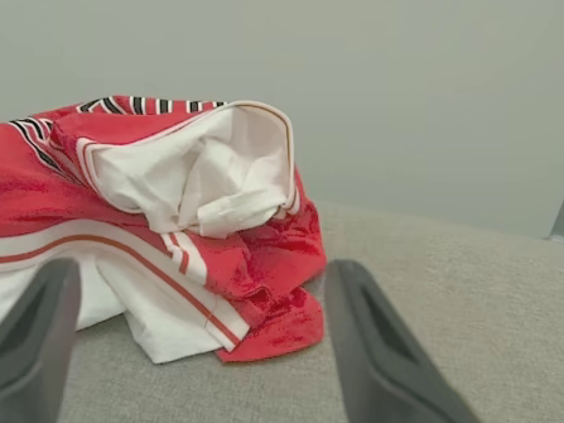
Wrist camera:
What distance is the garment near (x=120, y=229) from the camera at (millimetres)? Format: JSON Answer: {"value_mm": 300}
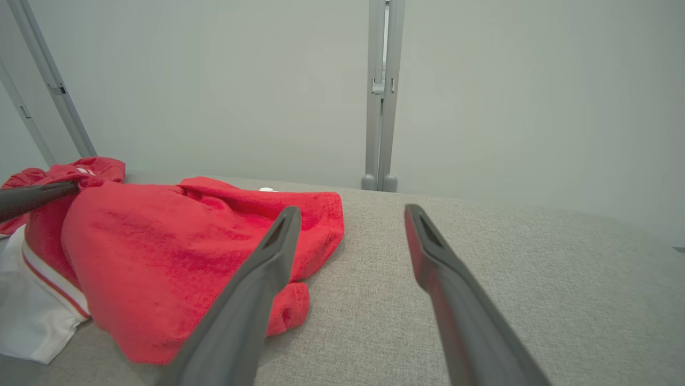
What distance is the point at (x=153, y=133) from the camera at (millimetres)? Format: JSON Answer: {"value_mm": 794}
